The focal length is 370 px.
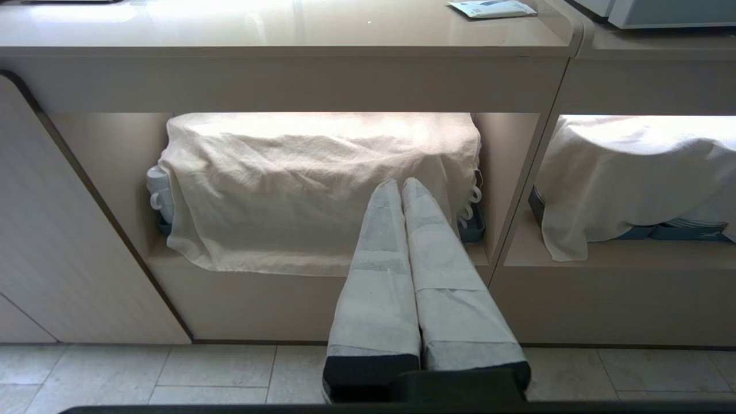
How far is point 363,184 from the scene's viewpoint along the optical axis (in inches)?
32.47

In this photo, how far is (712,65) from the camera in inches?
20.79

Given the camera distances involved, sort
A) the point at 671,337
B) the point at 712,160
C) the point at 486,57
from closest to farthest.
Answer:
1. the point at 486,57
2. the point at 712,160
3. the point at 671,337

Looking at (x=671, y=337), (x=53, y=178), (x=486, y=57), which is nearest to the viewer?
(x=486, y=57)

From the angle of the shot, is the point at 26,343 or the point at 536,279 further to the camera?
the point at 26,343

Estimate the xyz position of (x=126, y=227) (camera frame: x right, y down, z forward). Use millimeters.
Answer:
(-522, 32, 803)

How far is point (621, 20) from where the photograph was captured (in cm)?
52.6

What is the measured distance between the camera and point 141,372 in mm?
1100

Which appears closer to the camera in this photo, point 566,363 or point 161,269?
point 161,269

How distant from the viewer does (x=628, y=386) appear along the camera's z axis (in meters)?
1.07

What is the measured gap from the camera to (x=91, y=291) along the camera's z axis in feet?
3.13

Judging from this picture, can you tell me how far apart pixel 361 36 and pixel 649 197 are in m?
0.73

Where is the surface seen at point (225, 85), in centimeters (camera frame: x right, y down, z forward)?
(-21.5, -19.2, 55.9)

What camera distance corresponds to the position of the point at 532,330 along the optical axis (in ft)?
3.50

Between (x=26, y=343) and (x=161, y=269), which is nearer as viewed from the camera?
(x=161, y=269)

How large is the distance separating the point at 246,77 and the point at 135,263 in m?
0.57

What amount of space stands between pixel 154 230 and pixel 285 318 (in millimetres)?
406

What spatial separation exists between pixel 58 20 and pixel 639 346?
1.61 m

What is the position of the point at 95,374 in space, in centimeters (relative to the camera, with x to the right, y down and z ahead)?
(-81.2, 48.0, 110.3)

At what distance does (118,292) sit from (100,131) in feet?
1.49

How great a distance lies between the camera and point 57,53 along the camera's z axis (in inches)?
20.85

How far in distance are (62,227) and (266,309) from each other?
492 mm

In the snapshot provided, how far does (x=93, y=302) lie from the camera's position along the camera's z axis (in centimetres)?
98.9
